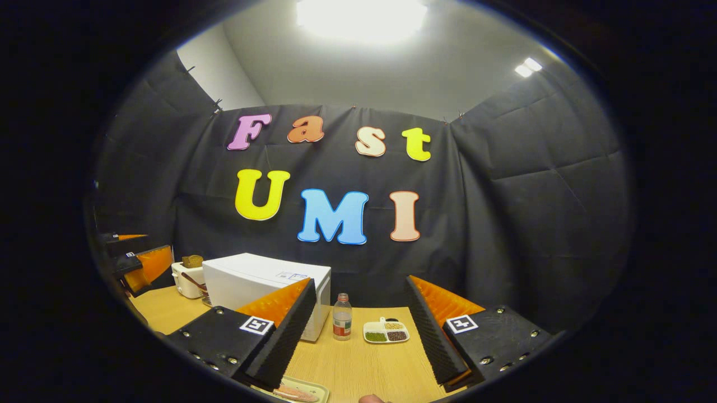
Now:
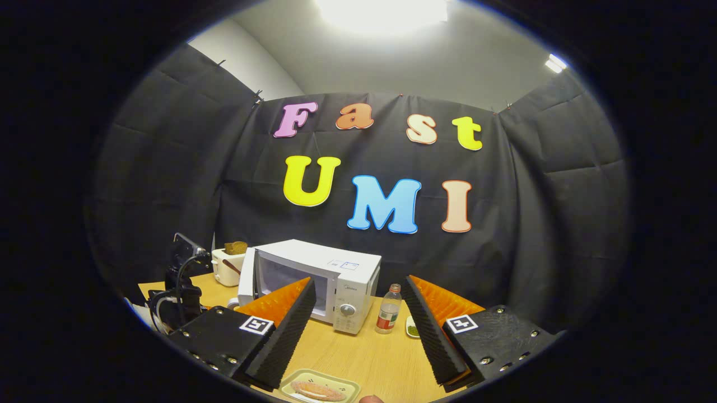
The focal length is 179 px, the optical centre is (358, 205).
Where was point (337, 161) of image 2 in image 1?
[286, 175]
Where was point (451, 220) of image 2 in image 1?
[400, 230]
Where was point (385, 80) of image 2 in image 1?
[343, 91]
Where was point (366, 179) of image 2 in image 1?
[315, 192]
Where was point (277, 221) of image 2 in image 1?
[230, 235]
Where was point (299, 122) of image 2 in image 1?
[253, 135]
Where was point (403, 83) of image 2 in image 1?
[360, 94]
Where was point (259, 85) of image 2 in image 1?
[220, 94]
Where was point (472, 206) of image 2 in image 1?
[420, 216]
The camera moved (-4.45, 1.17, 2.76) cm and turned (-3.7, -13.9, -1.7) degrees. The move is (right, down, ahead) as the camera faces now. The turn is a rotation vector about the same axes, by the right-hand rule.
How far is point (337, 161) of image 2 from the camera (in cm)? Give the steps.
Match in image 1: (286, 175)
Lens distortion: too large to triangulate
Depth: about 97.6 cm
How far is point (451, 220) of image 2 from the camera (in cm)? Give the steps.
Match in image 1: (400, 230)
Lens distortion: too large to triangulate
Depth: about 85.0 cm
